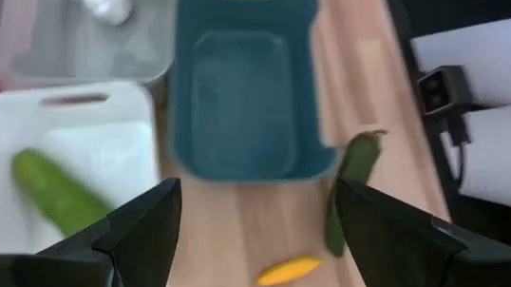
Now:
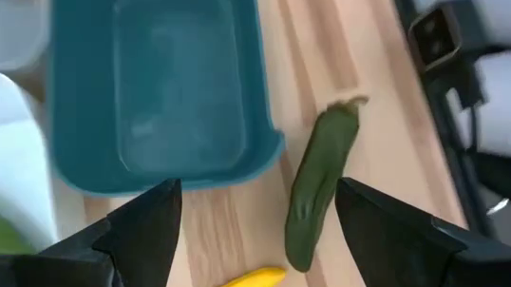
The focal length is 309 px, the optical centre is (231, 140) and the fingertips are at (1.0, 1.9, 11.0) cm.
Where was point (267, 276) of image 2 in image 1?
[307, 262]
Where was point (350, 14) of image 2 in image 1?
[371, 67]
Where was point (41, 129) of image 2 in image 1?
[155, 132]
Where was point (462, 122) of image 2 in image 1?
[452, 156]
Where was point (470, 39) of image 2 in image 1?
[462, 96]
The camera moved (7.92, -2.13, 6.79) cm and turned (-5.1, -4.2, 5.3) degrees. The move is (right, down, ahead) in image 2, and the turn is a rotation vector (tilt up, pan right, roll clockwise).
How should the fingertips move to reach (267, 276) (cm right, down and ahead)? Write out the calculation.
In image 1: (307, 262)
Lens distortion: small
Without the rotation = (307, 262) rotated by (5.1, 4.2, -5.3) degrees = (339, 225)
Parallax in x = 339 - 267 = 72 px
Pixels from centre = 339 - 231 = 108 px
Depth = (focal length · move right - pixels from centre · move ahead) / parallax = (309 · 7.92 - 108 · 6.79) / 72 = (2447.28 - 733.32) / 72 = 1713.96 / 72 = 23.8 cm
Right of the camera = (x - centre x) · depth / focal length = (267 - 231) · 23.8 / 309 = 2.8 cm
Down from the camera = (y - centre y) · depth / focal length = (276 - 140) · 23.8 / 309 = 10.5 cm
Offset = (right, down, depth) - fingertips = (2.8, 10.5, 23.8) - (1.0, 1.9, 11.0) = (1.8, 8.6, 12.8) cm
If I closed now, would that point be between the fingertips? no
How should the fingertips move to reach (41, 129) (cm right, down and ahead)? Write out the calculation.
In image 1: (155, 132)
Lens distortion: small
Without the rotation = (155, 132) rotated by (5.1, 4.2, -5.3) degrees = (177, 111)
Parallax in x = 177 - 41 = 136 px
Pixels from centre = 177 - 231 = -54 px
Depth = (focal length · move right - pixels from centre · move ahead) / parallax = (309 · 7.92 - (-54) · 6.79) / 136 = (2447.28 - (-366.66)) / 136 = 2813.94 / 136 = 20.7 cm
Right of the camera ≈ -12.9 cm
Down from the camera ≈ -0.7 cm
Offset = (right, down, depth) - fingertips = (-12.9, -0.7, 20.7) - (1.0, 1.9, 11.0) = (-13.9, -2.6, 9.7) cm
If I closed now, would that point be between the fingertips? no
